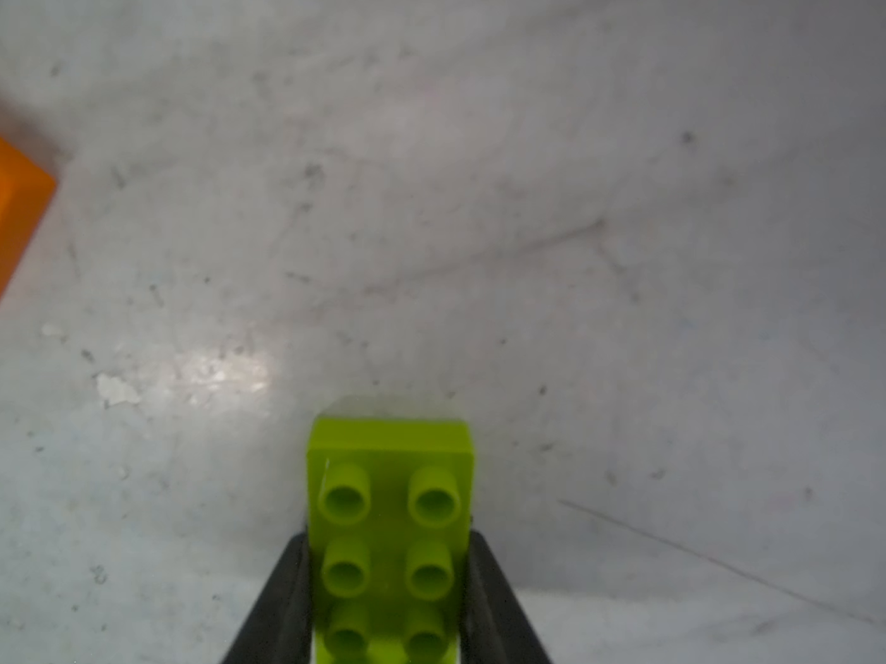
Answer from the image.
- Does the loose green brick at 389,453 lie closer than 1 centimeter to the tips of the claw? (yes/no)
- No
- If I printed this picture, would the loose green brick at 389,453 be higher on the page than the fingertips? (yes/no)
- Yes
